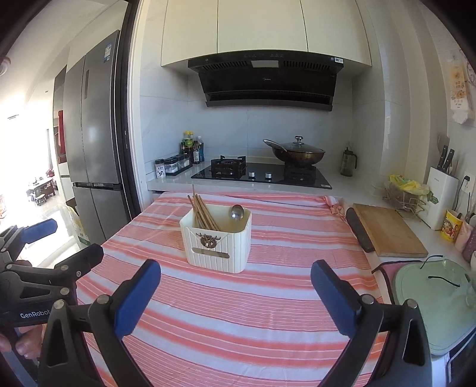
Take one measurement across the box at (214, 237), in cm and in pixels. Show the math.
True size ≈ 17.5 cm
Endpoints: (211, 269), (218, 205)
Size in pixels = √((218 - 211)² + (269 - 205)²) = 64 px
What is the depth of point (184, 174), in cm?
105.2
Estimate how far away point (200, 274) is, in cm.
42.5
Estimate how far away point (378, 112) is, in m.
0.629
